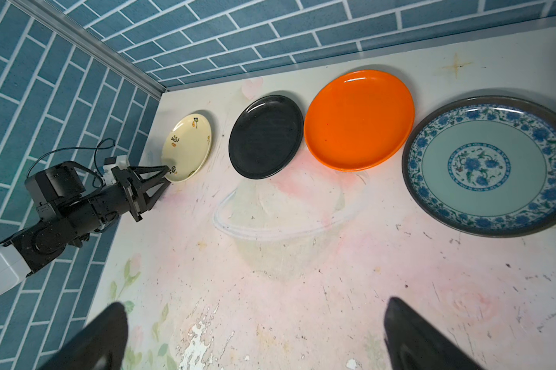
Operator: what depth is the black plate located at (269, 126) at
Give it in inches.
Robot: 18.6
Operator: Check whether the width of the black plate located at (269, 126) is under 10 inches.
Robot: Yes.
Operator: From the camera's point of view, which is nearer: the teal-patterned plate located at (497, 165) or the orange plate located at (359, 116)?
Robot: teal-patterned plate
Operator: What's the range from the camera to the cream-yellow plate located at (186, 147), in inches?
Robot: 23.5
